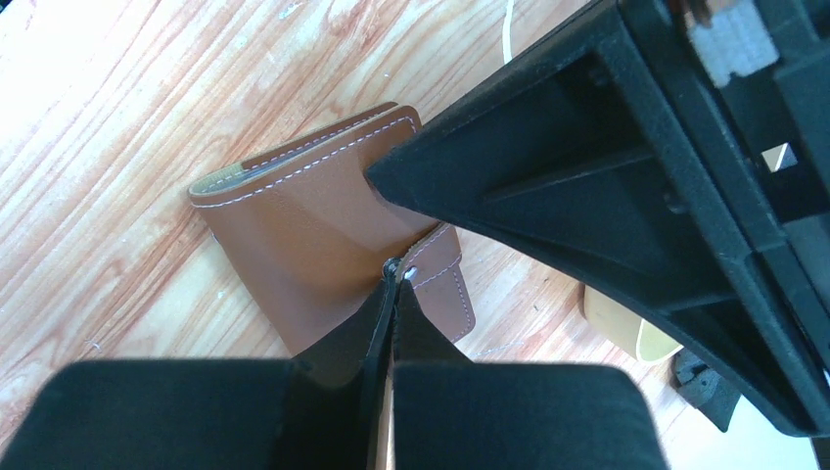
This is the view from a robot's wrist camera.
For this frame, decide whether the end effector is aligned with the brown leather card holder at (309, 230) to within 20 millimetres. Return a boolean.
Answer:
false
